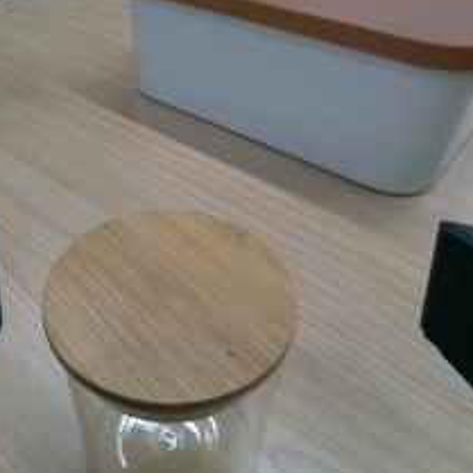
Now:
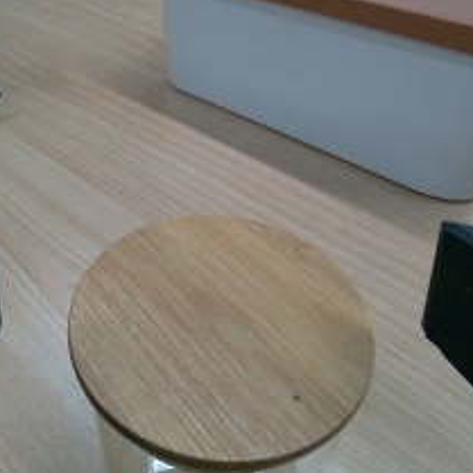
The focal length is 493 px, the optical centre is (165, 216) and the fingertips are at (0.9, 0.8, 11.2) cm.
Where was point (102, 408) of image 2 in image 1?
[71, 368]
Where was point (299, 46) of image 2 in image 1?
[257, 56]
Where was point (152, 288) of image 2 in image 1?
[114, 271]
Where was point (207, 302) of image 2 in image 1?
[160, 281]
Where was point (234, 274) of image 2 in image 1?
[183, 258]
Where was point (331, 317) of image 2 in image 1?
[263, 290]
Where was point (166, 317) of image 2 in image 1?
[125, 295]
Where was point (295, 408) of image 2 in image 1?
[228, 361]
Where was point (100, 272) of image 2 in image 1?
[70, 260]
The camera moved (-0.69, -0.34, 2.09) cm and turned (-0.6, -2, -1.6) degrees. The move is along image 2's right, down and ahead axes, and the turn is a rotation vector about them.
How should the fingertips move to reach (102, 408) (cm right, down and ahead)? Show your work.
In image 1: (71, 368)
Lens distortion: small
Without the rotation = (71, 368) rotated by (0.6, 2, 1.6) degrees = (85, 359)
Disparity in y = 359 - 408 = -49 px
Pixels from centre = 359 - 216 = 143 px
Depth = (focal length × move down - pixels from centre × move ahead) / disparity = (493 × (-0.34) - 143 × 2.09) / (-49) = (-167.62 - 298.87) / (-49) = -466.49 / (-49) = 9.5 cm
Right of the camera = (x - centre x) × depth / focal length = (102 - 165) × 9.5 / 493 = -1.2 cm
Down from the camera = (y - centre y) × depth / focal length = (408 - 216) × 9.5 / 493 = 3.7 cm
Offset = (right, down, depth) - fingertips = (-1.2, 3.7, 9.5) - (0.9, 0.8, 11.2) = (-2.1, 2.9, -1.7) cm
Would closing now pinch that exact spot? no
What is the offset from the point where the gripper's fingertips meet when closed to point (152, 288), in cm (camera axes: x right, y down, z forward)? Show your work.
In image 1: (114, 271)
Lens distortion: small
Without the rotation = (114, 271) rotated by (0.6, 2, 1.6) degrees = (130, 264)
Disparity in y = 264 - 288 = -24 px
Pixels from centre = 264 - 216 = 48 px
Depth = (focal length × move down - pixels from centre × move ahead) / disparity = (493 × (-0.34) - 48 × 2.09) / (-24) = (-167.62 - 100.32) / (-24) = -267.94 / (-24) = 11.2 cm
Right of the camera = (x - centre x) × depth / focal length = (152 - 165) × 11.2 / 493 = -0.3 cm
Down from the camera = (y - centre y) × depth / focal length = (288 - 216) × 11.2 / 493 = 1.6 cm
Offset = (right, down, depth) - fingertips = (-0.3, 1.6, 11.2) - (0.9, 0.8, 11.2) = (-1.2, 0.8, 0.0) cm
Would closing now pinch that exact spot? yes
